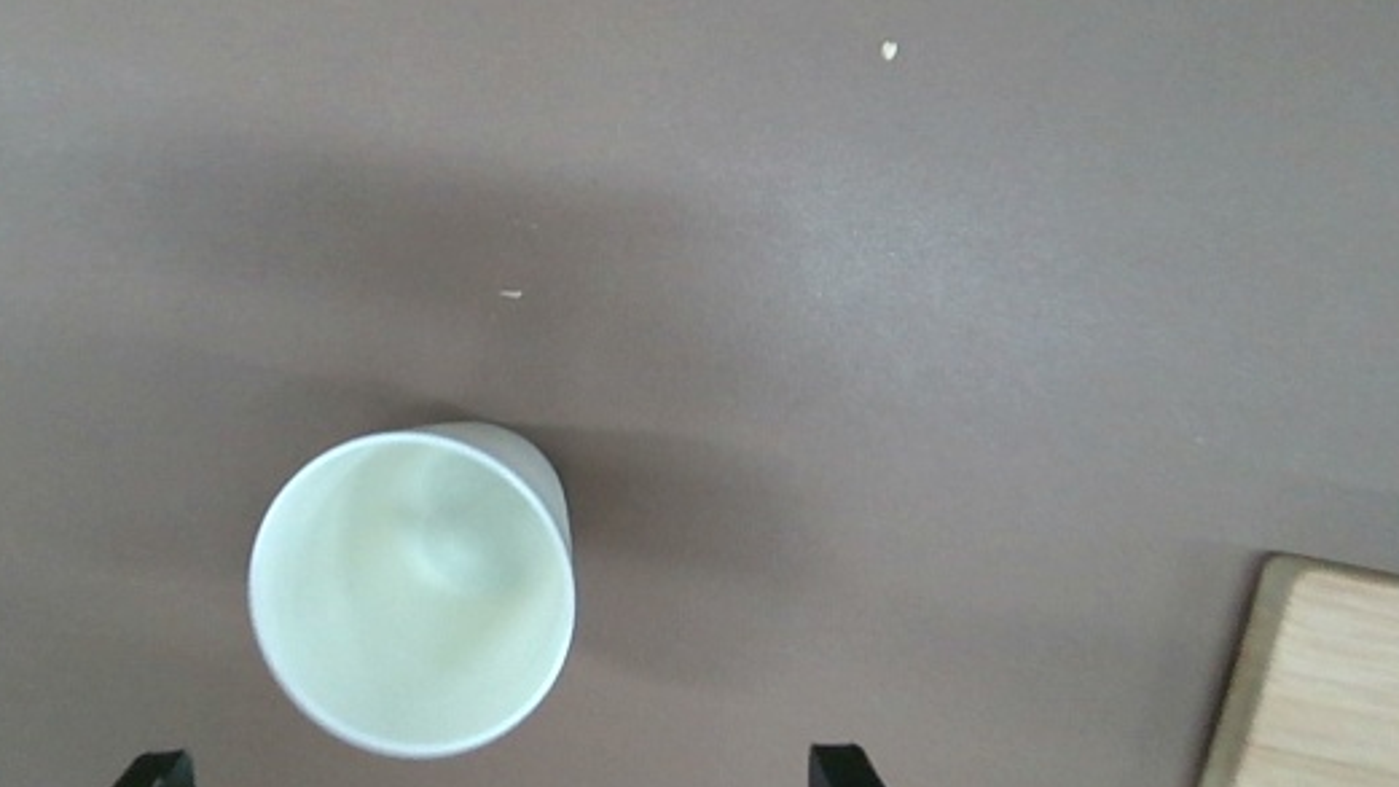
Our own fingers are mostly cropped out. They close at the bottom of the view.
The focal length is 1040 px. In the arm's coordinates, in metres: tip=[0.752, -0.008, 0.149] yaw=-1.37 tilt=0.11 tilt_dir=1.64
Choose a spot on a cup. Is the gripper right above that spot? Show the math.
Cup: at (412, 581)
Spot straight below the gripper: (560, 605)
Error right in the picture: about -0.052 m
Error up in the picture: about -0.014 m, ignoring height (the point only appears above the landing spot because of the viewpoint)
Picture right, in the arm's axes = (cos(yaw), sin(yaw)) = (cos(-1.37), sin(-1.37)) = (0.199, -0.980)
Picture up, in the arm's axes = (-sin(yaw), cos(yaw)) = (0.980, 0.199)
Move = error right * picture right + error up * picture up = -0.052 * (0.199, -0.980) + (-0.014) * (0.980, 0.199) = (-0.024, 0.048) m
New position = tip + move = (0.752, -0.008) + (-0.024, 0.048) = (0.728, 0.040) m
Distance to move = sqrt((-0.024)^2 + 0.048^2) = 0.054 m
Lined up (within 0.02 m)? 0.054 >= 0.02, so no
